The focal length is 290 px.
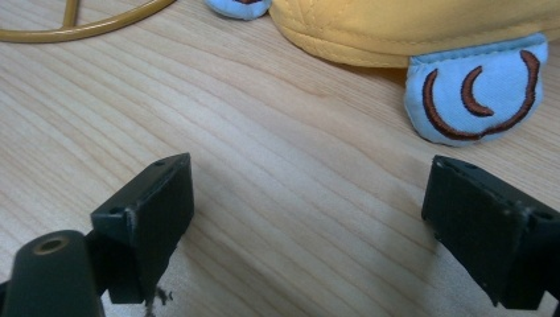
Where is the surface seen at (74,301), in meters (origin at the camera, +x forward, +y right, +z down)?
(0.043, -0.031, 0.022)

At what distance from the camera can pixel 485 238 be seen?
0.217 feet

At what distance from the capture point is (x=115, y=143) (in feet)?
0.375

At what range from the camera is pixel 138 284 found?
0.062 m

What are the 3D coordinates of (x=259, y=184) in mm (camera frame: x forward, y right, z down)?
(107, -7, 10)

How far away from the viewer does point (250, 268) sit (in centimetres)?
9.3

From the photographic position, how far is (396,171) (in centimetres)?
10.9

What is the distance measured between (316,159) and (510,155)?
0.078 m

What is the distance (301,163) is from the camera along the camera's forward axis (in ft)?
0.363

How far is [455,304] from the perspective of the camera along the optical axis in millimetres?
88

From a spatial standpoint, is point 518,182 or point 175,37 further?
point 175,37

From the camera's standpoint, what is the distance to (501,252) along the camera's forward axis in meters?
0.062

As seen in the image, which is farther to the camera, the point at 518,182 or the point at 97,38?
the point at 97,38

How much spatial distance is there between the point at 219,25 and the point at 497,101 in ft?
0.414

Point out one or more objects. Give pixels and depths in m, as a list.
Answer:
- yellow cap (423,25): 0.099 m

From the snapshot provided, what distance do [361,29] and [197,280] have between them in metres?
0.108

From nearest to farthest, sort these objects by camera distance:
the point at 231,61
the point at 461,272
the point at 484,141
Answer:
the point at 461,272
the point at 484,141
the point at 231,61

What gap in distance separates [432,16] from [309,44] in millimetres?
51
